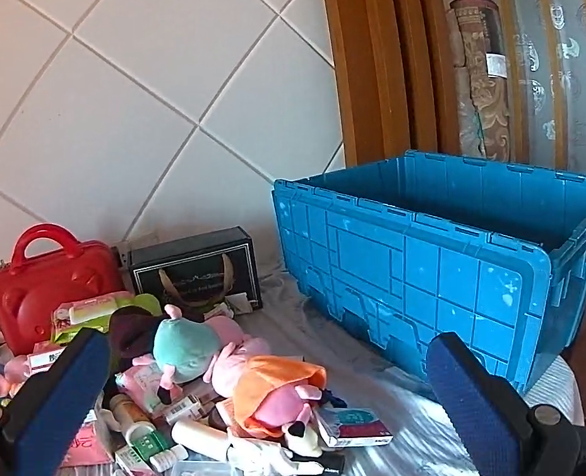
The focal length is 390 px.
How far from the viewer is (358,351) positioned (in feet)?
2.31

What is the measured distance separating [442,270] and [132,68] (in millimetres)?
846

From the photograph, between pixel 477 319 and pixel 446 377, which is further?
pixel 477 319

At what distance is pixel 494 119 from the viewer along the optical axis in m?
1.35

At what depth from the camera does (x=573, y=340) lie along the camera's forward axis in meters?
0.61

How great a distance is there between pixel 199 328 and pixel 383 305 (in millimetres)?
286

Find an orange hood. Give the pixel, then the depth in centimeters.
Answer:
(273,394), 47.3 centimeters

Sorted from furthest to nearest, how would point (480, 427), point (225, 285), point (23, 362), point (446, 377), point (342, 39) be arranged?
point (342, 39)
point (225, 285)
point (23, 362)
point (446, 377)
point (480, 427)

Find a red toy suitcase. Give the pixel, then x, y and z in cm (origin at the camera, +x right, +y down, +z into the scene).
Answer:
[49, 287], at (-47.6, 10.3, 65.3)

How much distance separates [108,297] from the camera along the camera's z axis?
69.9 cm

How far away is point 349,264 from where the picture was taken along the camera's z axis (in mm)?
617

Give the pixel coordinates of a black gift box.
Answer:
[197, 271]

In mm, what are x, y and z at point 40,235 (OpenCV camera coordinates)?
(-510, -1, 669)

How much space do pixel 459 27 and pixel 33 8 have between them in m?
1.47

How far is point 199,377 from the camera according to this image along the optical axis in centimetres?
59.1

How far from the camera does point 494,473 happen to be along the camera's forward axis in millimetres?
70

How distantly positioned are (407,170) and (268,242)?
0.47 meters

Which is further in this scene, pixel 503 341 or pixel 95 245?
pixel 95 245

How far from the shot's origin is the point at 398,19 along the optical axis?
3.599 ft

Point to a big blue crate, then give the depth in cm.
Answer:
(444,262), 44.0 cm

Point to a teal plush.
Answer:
(182, 344)

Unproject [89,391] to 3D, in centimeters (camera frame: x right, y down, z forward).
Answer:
(-5.7, 4.5, 9.4)
